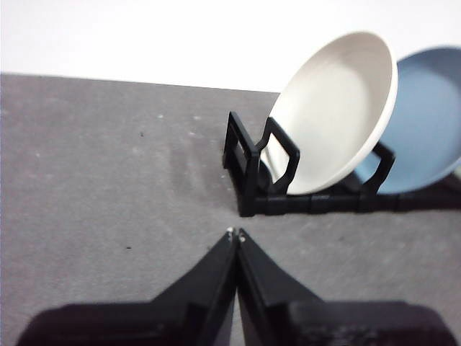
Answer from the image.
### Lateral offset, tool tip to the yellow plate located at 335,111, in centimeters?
right 12.1cm

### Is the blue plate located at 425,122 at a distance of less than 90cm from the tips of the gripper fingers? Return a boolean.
true

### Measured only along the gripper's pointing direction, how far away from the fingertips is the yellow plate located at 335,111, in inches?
11.2in

